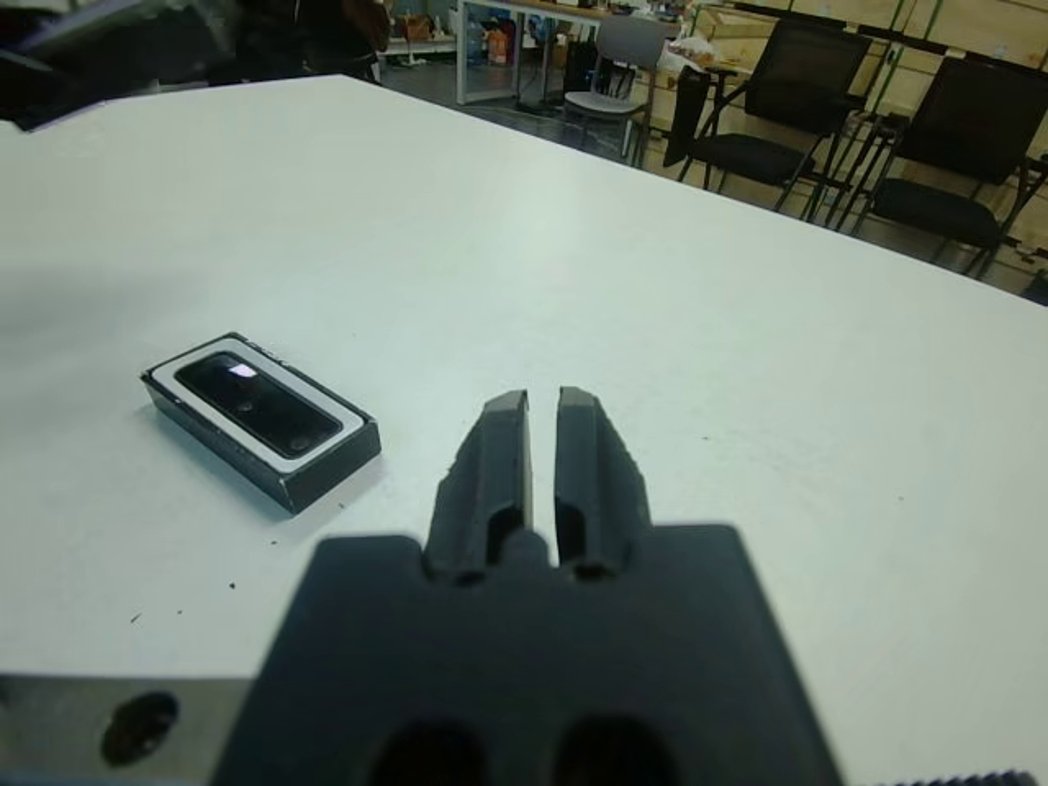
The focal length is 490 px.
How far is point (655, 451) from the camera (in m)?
0.259
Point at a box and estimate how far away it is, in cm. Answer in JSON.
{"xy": [279, 426], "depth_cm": 21.2}
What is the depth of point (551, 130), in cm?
313.4
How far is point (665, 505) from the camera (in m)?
0.233
